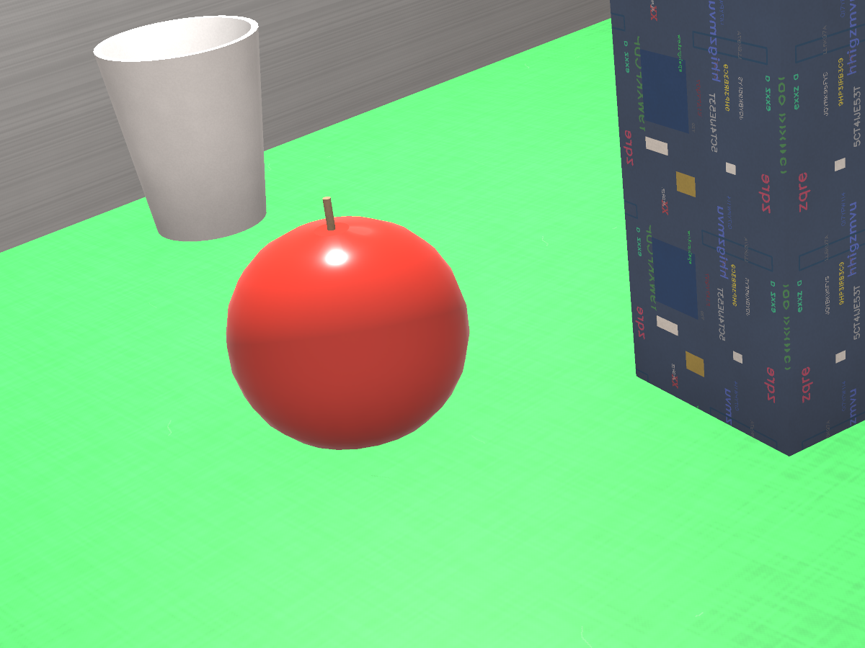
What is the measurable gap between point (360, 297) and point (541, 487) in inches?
3.04

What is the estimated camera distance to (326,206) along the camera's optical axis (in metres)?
0.449

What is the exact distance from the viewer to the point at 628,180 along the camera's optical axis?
1.509 ft

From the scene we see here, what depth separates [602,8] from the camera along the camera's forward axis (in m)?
1.170

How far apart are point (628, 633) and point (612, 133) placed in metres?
0.389

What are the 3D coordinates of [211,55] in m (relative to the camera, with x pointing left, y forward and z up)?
(0.091, 0.615, 0.111)

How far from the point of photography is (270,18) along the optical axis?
955mm

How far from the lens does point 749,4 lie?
1.275 feet

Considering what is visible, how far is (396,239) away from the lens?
1.479 ft

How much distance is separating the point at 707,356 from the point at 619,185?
213mm

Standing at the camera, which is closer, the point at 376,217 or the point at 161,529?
the point at 161,529

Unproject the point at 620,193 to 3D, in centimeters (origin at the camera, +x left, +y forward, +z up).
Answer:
(-8.1, 64.7, 5.7)

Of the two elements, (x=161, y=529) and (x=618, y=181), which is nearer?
(x=161, y=529)

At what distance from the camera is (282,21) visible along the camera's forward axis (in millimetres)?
962

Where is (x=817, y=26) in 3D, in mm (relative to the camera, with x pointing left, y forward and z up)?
(-100, 388, 78)

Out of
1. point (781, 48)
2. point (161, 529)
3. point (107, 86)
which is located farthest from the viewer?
point (107, 86)

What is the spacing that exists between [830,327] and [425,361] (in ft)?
0.385

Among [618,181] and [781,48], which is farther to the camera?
[618,181]

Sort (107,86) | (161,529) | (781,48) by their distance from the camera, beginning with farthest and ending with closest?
(107,86) → (161,529) → (781,48)

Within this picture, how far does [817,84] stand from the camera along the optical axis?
395mm

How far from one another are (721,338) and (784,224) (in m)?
0.052

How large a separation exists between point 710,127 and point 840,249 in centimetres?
5.1

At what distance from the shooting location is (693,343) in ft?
1.503
